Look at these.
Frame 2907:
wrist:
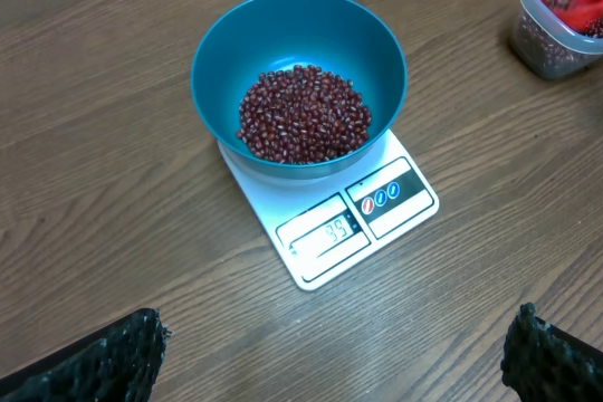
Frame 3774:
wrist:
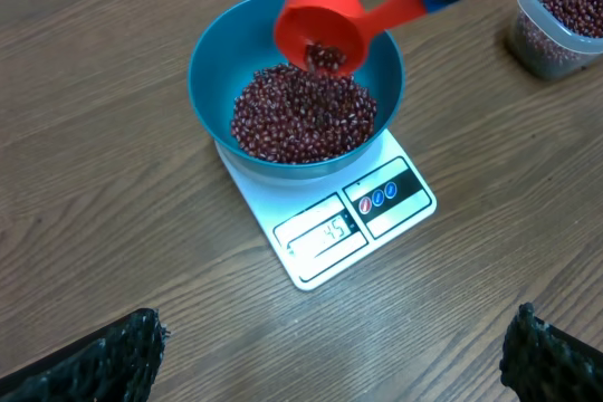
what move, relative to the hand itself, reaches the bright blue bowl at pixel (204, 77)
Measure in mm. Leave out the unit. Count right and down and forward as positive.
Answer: [-109, -34, 234]
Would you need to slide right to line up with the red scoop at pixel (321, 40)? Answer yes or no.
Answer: no
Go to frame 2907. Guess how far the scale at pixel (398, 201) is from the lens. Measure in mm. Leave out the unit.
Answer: 338
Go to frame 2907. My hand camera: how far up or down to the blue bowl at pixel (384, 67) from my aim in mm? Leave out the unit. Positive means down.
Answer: -38
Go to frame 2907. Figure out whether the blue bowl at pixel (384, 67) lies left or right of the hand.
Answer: right
